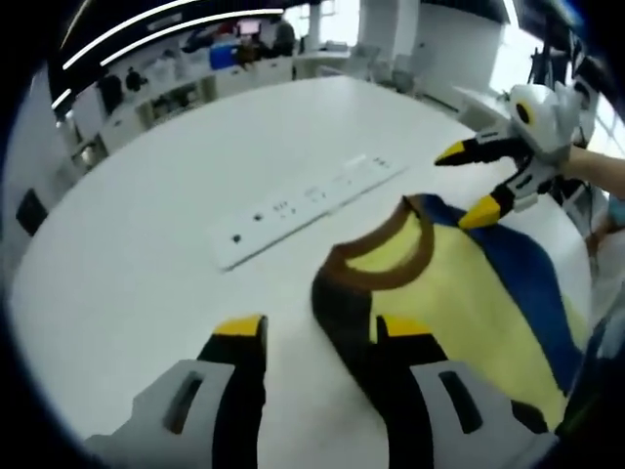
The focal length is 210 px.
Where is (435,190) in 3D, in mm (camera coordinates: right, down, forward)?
(170, -59, 270)

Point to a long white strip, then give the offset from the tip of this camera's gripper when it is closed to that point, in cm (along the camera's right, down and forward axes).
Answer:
(311, 203), offset (-0.8, -8.1, 11.6)

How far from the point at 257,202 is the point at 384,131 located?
0.302 m

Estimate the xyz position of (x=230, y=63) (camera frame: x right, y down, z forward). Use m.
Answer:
(-0.856, -1.588, 1.374)

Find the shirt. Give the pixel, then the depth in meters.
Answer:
(469, 293), 0.167 meters

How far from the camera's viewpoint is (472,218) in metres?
0.165

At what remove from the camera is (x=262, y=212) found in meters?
0.230

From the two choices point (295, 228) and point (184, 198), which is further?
point (184, 198)

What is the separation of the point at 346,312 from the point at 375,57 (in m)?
2.510

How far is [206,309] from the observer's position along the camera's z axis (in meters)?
0.158

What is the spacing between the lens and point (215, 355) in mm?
66

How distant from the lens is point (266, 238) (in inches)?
8.19

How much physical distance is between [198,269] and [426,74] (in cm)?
516.3

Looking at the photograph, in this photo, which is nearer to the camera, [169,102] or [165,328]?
[165,328]

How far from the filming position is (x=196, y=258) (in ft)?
0.621

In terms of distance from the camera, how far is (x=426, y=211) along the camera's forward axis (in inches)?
9.13

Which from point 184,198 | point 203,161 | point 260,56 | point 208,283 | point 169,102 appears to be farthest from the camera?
point 169,102

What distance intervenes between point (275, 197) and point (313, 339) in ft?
0.541

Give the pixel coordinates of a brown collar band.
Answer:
[381,256]

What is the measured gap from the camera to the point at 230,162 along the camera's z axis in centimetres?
29.3
